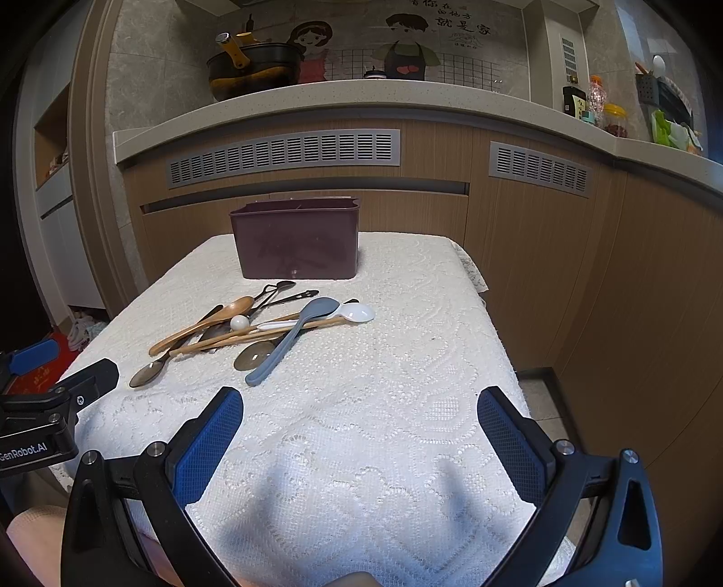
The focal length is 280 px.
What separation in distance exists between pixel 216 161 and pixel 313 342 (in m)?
0.532

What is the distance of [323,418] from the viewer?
202mm

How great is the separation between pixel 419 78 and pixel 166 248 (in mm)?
1080

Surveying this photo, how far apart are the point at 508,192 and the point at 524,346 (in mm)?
458

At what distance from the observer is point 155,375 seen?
0.717 ft

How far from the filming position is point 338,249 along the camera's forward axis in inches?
14.72

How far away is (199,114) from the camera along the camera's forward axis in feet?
1.440

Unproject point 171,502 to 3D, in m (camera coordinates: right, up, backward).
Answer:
(-0.046, -0.048, -0.043)

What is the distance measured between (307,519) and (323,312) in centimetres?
21.5

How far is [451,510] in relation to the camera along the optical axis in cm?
13.5

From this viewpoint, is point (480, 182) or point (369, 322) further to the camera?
point (480, 182)

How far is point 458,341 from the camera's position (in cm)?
28.0

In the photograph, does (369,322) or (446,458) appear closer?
(446,458)

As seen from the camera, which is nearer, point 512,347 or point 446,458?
point 446,458

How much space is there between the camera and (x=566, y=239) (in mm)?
539

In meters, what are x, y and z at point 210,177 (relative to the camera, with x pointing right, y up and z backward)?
(-0.359, 0.311, -0.546)

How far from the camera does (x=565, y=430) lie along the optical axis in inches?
25.53

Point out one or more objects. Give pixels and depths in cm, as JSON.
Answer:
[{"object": "box", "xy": [296, 244], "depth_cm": 37.1}]
